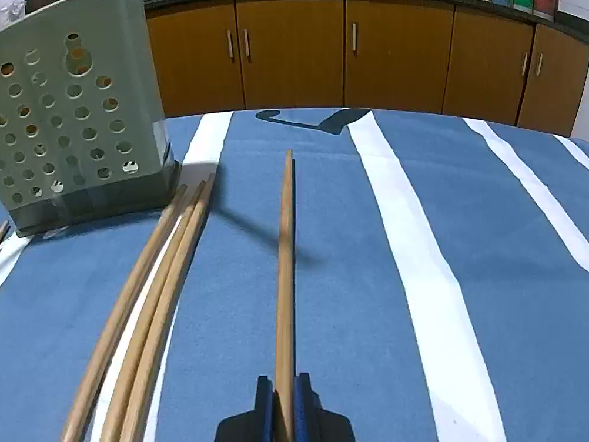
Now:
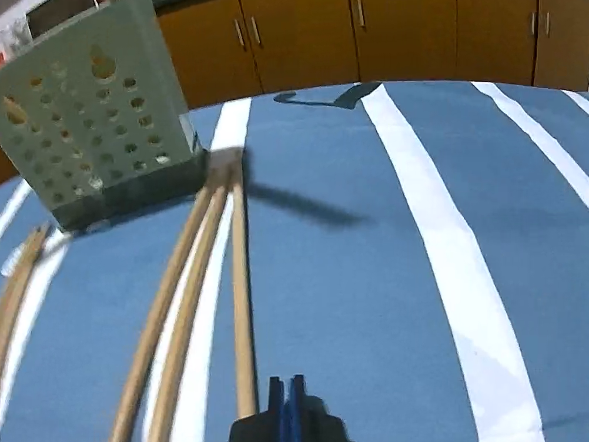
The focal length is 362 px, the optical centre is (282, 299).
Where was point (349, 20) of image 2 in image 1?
[341, 43]
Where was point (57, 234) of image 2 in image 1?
[13, 237]
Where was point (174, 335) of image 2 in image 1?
[123, 367]
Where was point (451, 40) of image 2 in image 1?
[440, 73]
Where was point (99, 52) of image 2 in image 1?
[77, 44]
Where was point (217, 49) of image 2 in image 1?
[205, 59]
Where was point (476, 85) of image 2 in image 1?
[468, 122]
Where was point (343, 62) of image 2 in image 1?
[330, 85]
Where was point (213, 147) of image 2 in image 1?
[186, 160]
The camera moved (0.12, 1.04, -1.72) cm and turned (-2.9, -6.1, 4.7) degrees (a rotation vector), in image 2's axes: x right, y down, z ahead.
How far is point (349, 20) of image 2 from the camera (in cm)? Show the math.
Match in image 1: (341, 43)
Lens distortion: too large to triangulate
Depth ≈ 100.8 cm
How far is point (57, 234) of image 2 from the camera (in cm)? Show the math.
Match in image 1: (13, 237)
Lens distortion: too large to triangulate
Depth ≈ 25.4 cm
